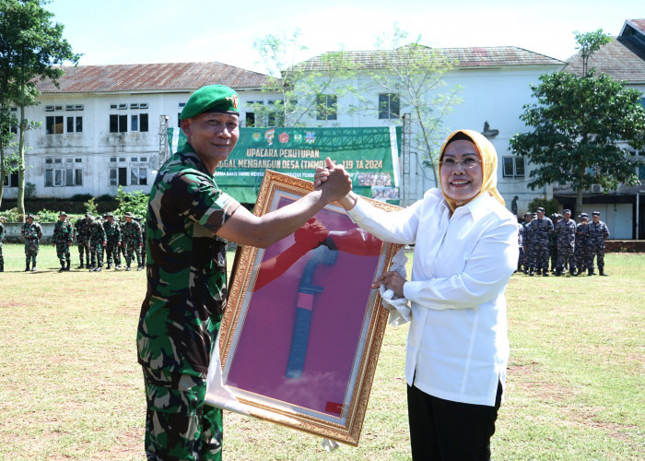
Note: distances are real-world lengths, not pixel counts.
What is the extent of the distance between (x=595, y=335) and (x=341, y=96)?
27741mm

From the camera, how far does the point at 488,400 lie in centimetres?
252

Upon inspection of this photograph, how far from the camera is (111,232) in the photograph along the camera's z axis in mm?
19859

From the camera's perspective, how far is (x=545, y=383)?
19.7 feet

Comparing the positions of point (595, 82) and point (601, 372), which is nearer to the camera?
point (601, 372)

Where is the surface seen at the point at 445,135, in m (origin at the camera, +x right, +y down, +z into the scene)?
(7.33, -5.63, 33.84)

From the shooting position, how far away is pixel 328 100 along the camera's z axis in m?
34.6

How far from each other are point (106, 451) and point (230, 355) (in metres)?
1.71

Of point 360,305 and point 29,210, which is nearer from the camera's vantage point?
point 360,305

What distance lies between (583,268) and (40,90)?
117 feet

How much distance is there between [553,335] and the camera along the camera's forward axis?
8469mm

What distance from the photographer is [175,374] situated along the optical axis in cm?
245

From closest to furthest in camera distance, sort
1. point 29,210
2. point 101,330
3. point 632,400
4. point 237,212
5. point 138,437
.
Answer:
point 237,212, point 138,437, point 632,400, point 101,330, point 29,210

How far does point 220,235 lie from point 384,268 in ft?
3.81

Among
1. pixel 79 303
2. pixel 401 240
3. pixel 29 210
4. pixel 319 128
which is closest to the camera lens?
pixel 401 240

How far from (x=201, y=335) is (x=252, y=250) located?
84cm

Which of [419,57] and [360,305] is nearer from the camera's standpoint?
[360,305]

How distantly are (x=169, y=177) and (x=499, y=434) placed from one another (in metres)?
3.50

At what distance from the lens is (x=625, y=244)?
27344mm

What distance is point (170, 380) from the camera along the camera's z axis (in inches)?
96.5

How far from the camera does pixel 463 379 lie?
253 cm

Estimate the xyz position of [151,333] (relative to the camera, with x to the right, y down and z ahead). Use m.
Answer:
(-0.74, 0.45, 2.47)

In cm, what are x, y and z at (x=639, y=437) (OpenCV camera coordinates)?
(249, 162, 445)
